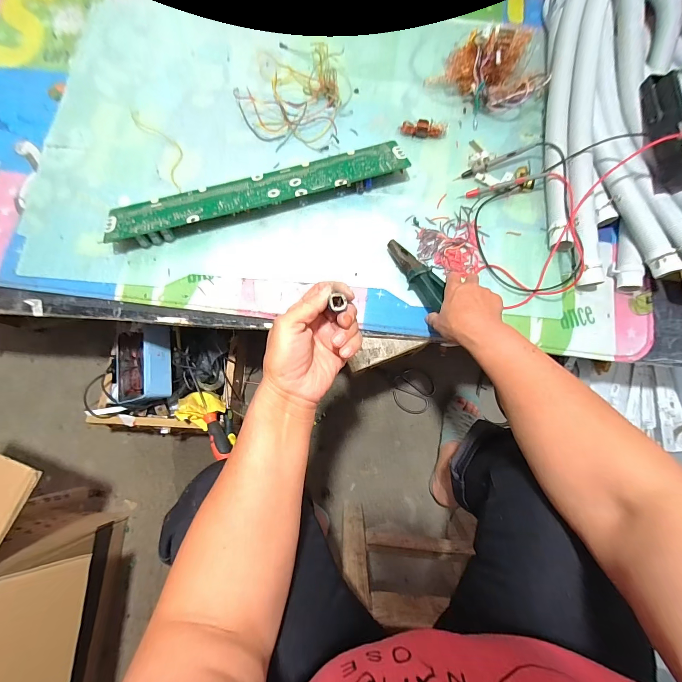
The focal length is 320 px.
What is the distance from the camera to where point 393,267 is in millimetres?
519

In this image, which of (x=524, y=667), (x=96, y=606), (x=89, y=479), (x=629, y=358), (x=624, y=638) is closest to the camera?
(x=524, y=667)

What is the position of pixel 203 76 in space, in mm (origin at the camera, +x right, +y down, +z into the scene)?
(-258, -496, 601)

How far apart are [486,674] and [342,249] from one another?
500mm

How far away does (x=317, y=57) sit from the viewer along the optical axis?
57.3 cm

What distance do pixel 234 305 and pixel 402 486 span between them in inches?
21.17

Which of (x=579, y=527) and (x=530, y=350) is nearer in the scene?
(x=579, y=527)

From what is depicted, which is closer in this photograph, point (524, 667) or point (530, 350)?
point (524, 667)

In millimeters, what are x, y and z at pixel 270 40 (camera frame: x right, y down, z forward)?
(-133, -570, 606)

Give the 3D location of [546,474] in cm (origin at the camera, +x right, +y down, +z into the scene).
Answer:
(18.8, 12.2, 29.3)

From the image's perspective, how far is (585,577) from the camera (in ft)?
0.931

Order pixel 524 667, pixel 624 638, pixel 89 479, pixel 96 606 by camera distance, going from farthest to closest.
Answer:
pixel 89 479 → pixel 96 606 → pixel 624 638 → pixel 524 667

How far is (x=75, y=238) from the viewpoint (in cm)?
54.0

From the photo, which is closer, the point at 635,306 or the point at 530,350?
the point at 530,350

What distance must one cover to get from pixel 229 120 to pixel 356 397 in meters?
0.614

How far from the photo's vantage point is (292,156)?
22.25 inches

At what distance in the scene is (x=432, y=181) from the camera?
21.85 inches

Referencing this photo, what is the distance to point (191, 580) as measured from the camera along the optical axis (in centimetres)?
25.1

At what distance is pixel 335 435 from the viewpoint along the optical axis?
0.750m

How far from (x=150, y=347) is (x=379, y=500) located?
1.931ft

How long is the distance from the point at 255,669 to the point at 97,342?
0.825 meters

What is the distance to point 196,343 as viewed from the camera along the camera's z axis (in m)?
0.710

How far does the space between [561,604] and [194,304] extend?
583 millimetres
